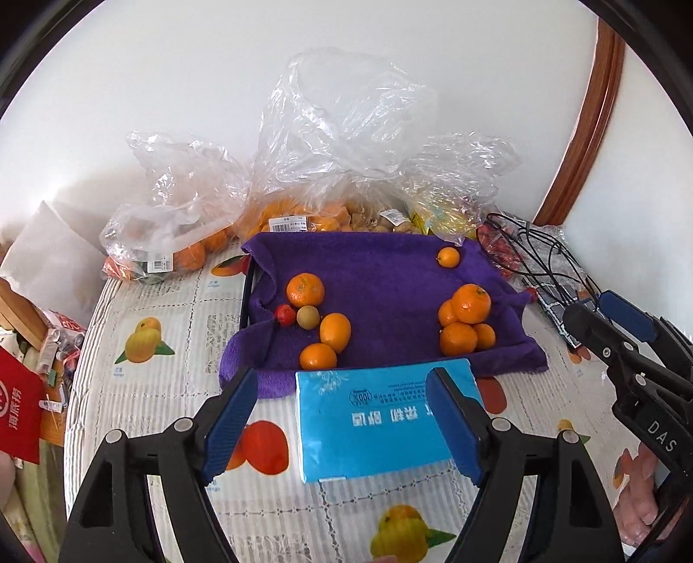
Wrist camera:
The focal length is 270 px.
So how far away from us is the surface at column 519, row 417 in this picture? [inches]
Depth: 9.4 inches.
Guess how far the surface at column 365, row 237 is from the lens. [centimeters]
I'd say 36.8 centimeters.
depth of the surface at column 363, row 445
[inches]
Close to 6.5 inches.
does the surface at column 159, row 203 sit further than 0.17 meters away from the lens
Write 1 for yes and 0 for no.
1
